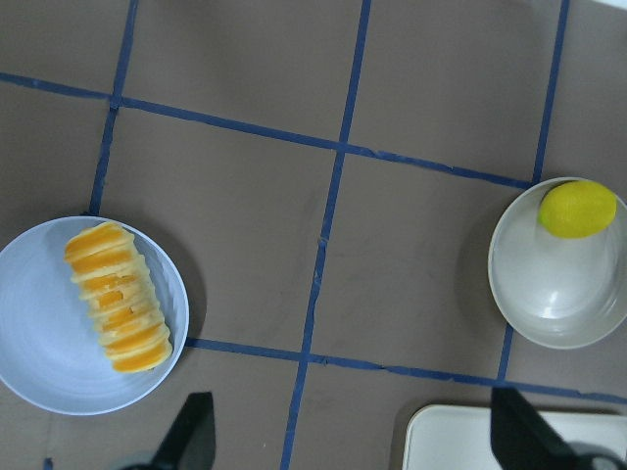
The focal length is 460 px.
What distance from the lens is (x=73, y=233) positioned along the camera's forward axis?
0.458 meters

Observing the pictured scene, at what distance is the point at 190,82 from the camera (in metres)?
0.481

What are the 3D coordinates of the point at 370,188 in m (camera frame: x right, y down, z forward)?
(0.062, -0.052, 0.513)

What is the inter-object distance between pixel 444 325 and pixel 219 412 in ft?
0.890

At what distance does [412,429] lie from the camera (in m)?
0.526

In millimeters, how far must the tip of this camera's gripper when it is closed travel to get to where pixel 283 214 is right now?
353

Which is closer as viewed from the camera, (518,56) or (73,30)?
(73,30)

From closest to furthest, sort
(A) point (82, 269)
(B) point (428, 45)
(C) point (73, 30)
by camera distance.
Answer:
(A) point (82, 269) < (C) point (73, 30) < (B) point (428, 45)

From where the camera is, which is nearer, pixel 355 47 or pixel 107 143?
pixel 107 143

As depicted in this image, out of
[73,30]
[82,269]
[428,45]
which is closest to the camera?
[82,269]

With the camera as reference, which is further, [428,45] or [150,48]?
[428,45]

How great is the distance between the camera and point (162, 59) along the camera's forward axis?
1.564ft

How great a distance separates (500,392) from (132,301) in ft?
1.242

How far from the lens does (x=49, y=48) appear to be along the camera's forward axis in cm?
46.1

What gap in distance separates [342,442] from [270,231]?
25.3cm

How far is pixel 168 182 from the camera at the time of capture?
483 mm

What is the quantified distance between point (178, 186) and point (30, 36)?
0.209m

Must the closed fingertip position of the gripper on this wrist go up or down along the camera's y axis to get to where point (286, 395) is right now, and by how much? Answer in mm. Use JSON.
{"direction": "down", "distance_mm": 121}

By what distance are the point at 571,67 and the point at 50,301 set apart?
25.28 inches

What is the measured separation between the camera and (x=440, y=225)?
526 mm

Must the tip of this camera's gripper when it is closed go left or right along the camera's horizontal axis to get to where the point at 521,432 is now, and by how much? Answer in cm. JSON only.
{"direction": "right", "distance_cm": 4.4}

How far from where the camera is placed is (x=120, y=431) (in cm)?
48.5

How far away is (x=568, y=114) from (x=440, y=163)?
0.564 feet

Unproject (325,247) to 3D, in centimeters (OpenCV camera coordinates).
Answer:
(1.1, 1.4, 50.8)

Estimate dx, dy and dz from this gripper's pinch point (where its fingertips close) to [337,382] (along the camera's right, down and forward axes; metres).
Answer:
(0.013, 0.109, 0.355)

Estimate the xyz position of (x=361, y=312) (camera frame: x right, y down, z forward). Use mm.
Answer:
(53, 88, 516)

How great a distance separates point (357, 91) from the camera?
507 millimetres
